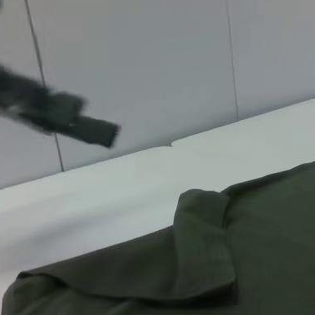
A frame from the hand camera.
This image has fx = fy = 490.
(1) Of the cloth at column 203, row 248 and the point at column 271, row 113, which has the smaller depth?
Solution: That's the cloth at column 203, row 248.
(2) What's the camera depth reading for the point at column 221, row 218?
Solution: The camera is 504 millimetres from the point at column 221, row 218.
(3) What's the camera's distance to the grey panelled wall at column 144, row 43?
Solution: Roughly 874 millimetres.
(4) The point at column 63, row 219 is how far from the camera?
Solution: 613 millimetres.
(5) i need the depth for the point at column 15, row 185
Solution: I'd say 798 millimetres.
